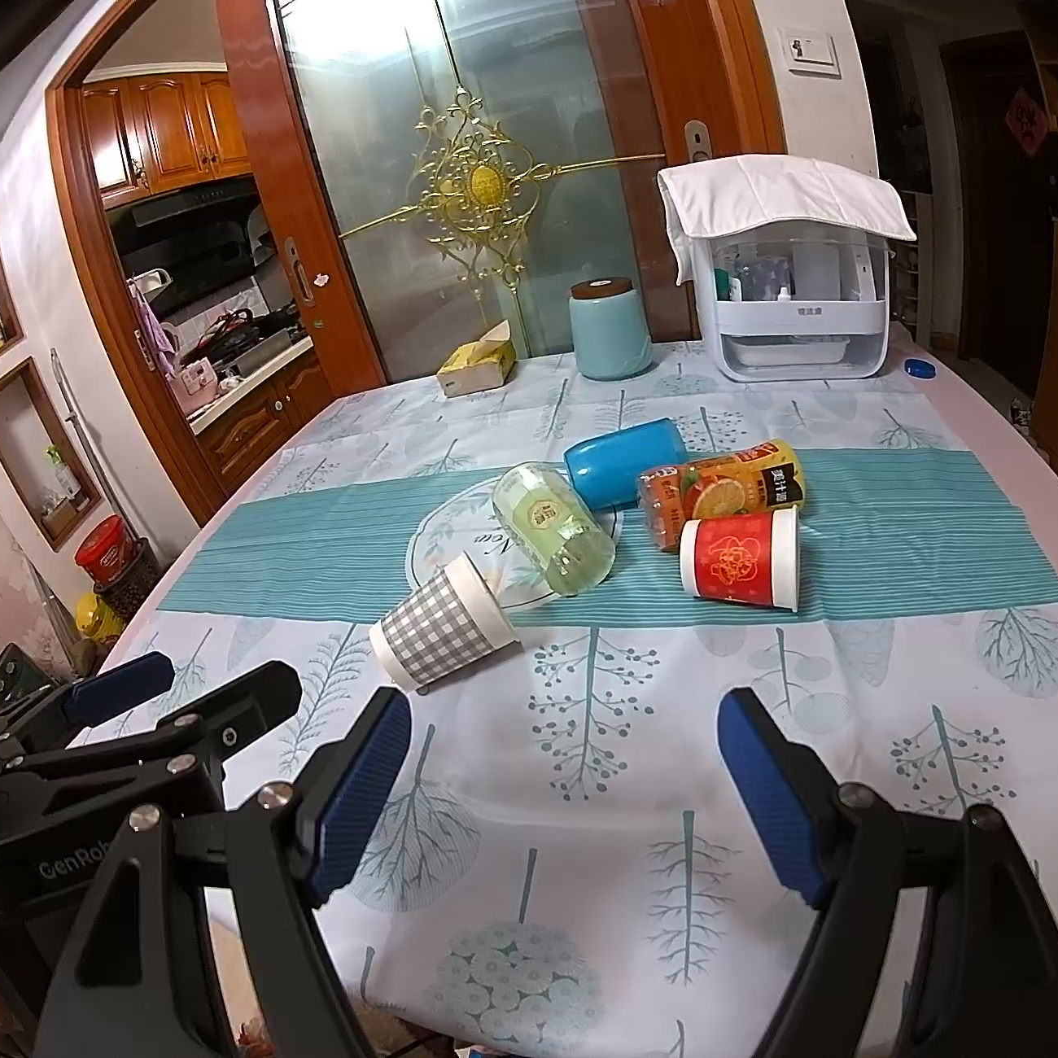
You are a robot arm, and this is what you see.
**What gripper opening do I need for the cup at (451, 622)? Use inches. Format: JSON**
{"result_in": 2.3}

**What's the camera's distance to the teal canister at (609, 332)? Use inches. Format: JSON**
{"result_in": 24.7}

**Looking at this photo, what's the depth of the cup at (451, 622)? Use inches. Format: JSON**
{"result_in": 12.0}

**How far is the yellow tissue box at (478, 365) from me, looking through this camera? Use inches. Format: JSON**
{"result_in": 28.2}

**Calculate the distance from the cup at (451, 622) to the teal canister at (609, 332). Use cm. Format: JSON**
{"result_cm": 49.4}

